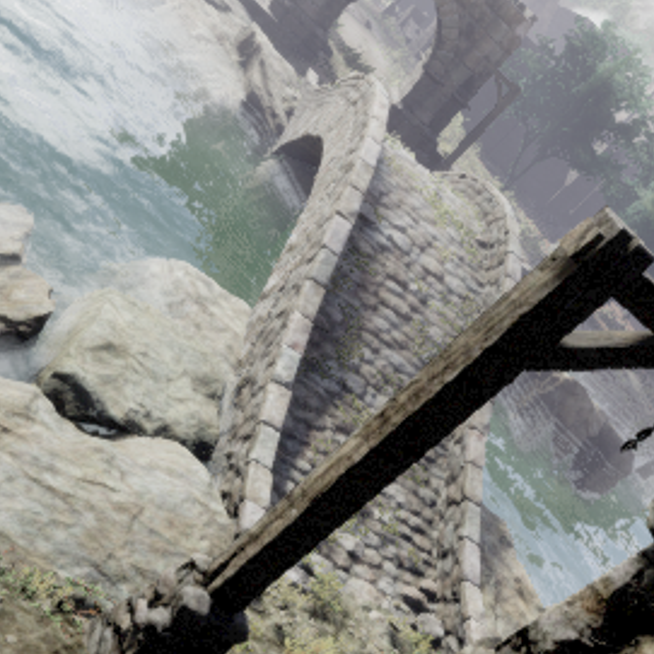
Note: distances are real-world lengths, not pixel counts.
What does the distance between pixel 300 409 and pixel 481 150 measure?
122 feet

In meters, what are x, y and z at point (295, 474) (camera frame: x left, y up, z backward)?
(0.45, -2.09, -10.73)

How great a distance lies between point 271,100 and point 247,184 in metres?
3.23

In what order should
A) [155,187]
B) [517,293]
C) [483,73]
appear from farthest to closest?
[483,73] > [155,187] > [517,293]

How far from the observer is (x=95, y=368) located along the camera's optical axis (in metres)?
8.99

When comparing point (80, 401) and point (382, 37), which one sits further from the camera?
point (382, 37)

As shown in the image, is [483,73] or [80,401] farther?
[483,73]

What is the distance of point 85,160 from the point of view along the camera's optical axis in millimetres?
16626

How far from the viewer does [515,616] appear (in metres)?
12.4

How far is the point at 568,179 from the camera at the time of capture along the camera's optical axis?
163 ft

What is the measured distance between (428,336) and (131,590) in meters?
8.17

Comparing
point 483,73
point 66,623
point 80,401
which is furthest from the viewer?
point 483,73

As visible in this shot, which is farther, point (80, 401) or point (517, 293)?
point (80, 401)

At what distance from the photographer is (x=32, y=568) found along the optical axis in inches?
254

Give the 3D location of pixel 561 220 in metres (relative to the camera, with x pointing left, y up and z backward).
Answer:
(-15.21, 6.76, -50.99)

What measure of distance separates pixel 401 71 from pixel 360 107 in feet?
96.6

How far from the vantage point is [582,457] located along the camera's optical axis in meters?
25.6

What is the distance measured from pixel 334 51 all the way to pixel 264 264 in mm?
15822

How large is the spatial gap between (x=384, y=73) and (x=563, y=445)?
2072 centimetres

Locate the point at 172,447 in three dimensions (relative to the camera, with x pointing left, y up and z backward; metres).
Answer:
(1.86, -1.47, -9.20)

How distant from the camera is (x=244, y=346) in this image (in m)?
12.6

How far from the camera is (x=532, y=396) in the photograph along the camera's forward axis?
2482 cm

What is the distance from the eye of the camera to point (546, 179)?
162 ft
